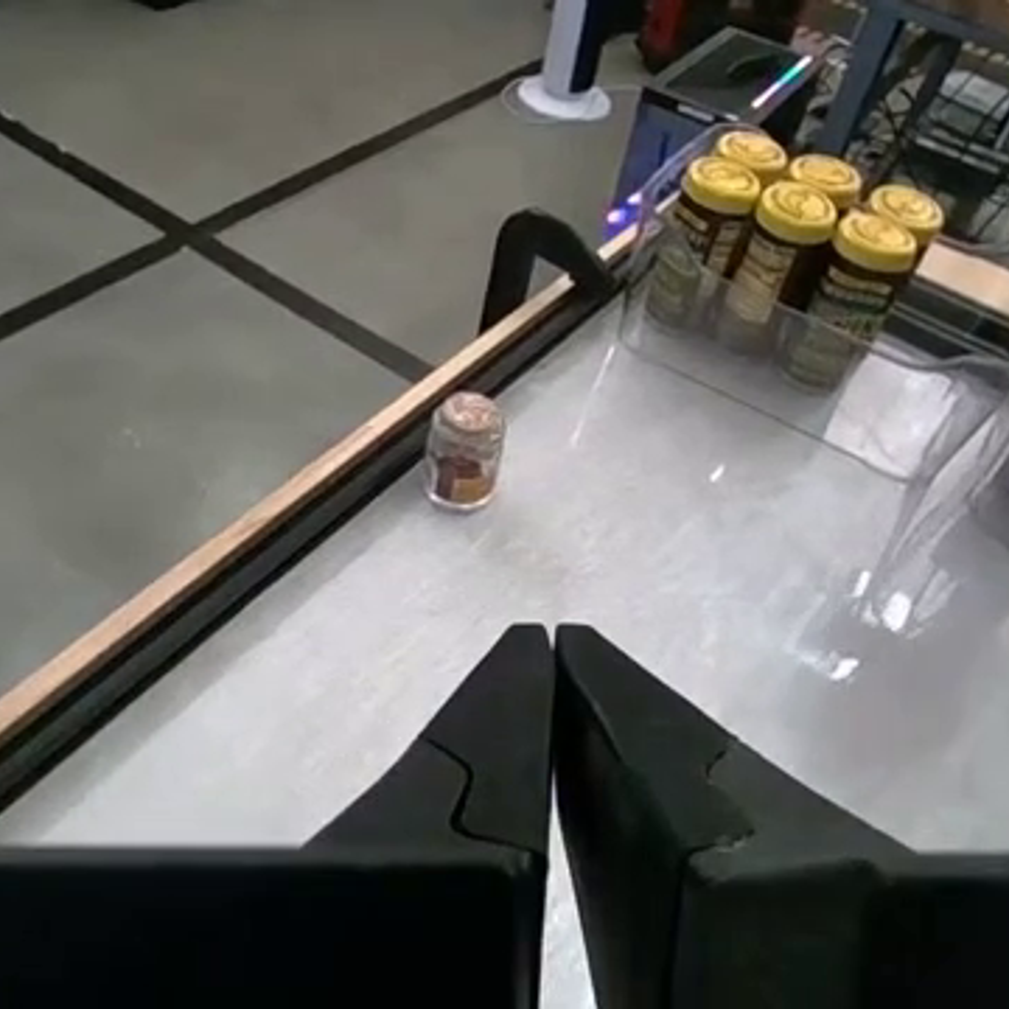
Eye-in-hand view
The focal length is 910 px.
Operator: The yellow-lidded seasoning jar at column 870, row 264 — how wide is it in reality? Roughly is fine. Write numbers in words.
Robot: five centimetres
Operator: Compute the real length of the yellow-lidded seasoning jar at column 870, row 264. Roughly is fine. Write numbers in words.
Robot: eleven centimetres
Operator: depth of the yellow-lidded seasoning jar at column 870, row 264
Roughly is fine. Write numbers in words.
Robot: fifty-five centimetres
